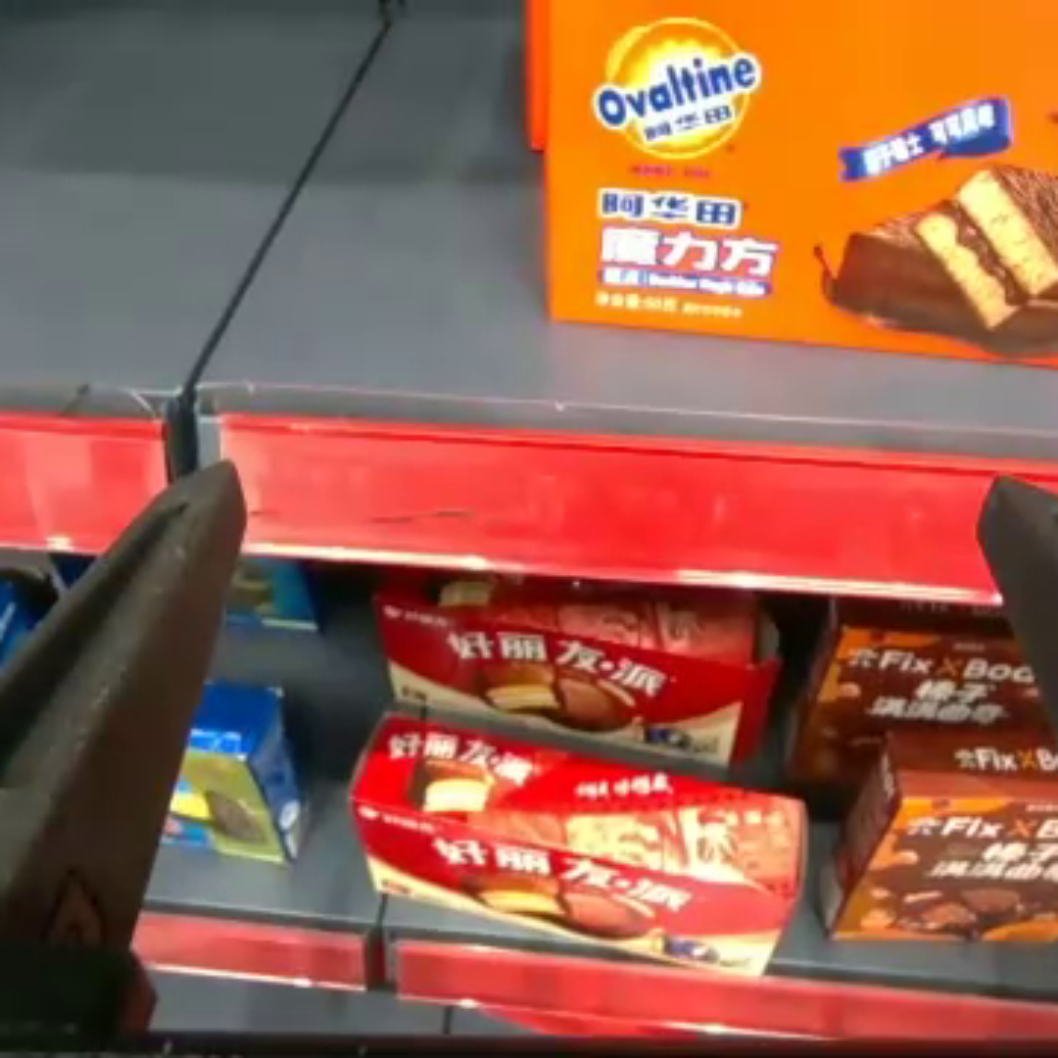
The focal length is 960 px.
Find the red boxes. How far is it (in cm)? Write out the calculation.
Location: (586, 824)
Edges: (353, 798), (793, 891)
Apparent size = √((793 − 353)² + (891 − 798)²) = 450 px
Actual size ≈ 22.7 cm
Depth = focal length × actual size ÷ apparent size = 960 × 22.7 ÷ 450 = 48.4 cm
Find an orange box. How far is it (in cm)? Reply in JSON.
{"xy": [894, 177], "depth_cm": 23.4}
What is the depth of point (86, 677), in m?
0.087
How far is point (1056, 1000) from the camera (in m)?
0.520
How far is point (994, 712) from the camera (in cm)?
53.0
